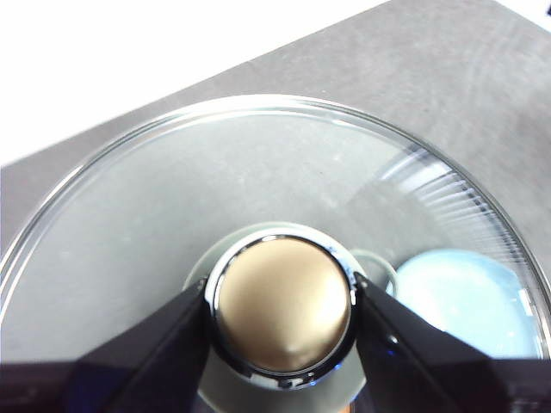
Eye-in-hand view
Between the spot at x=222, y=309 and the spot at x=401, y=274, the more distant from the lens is the spot at x=401, y=274.
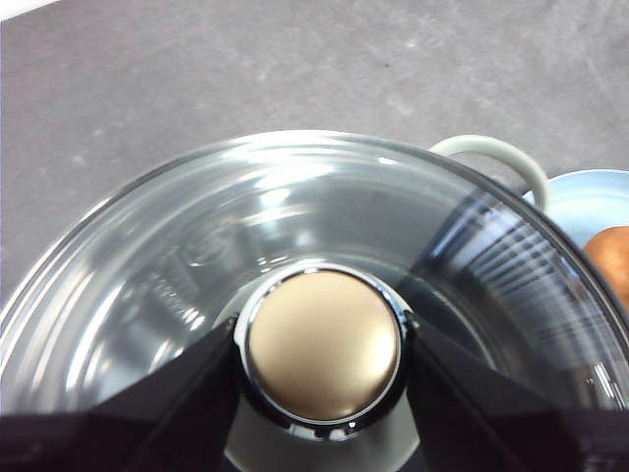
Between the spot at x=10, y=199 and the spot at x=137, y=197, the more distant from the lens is the spot at x=10, y=199.
